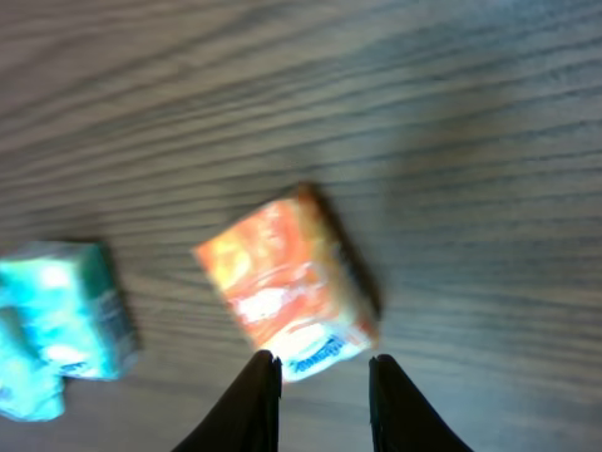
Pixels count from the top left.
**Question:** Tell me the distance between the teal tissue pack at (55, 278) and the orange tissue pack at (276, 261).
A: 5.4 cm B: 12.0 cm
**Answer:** B

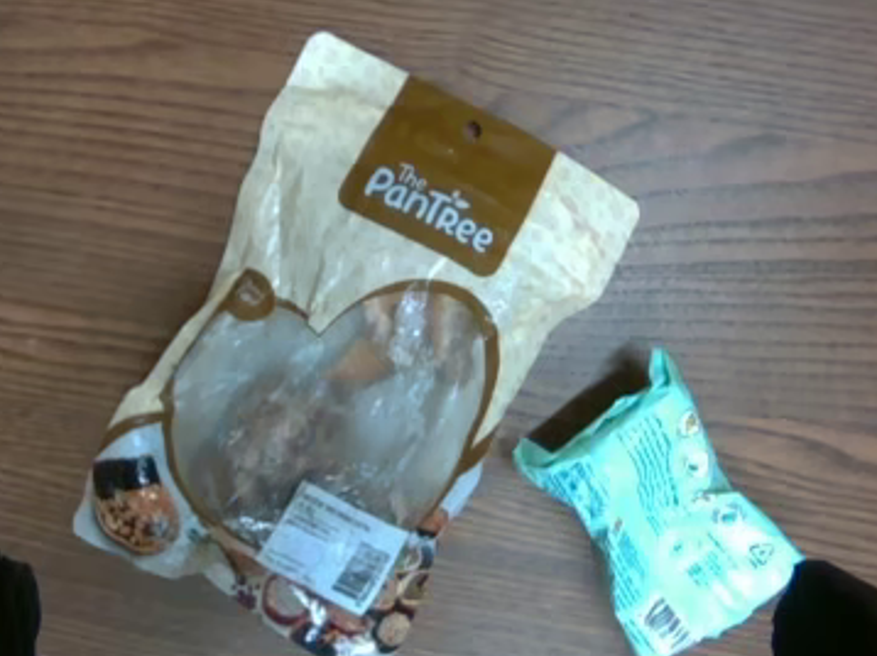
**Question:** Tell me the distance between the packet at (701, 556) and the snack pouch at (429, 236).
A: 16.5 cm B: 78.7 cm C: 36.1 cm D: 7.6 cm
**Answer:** A

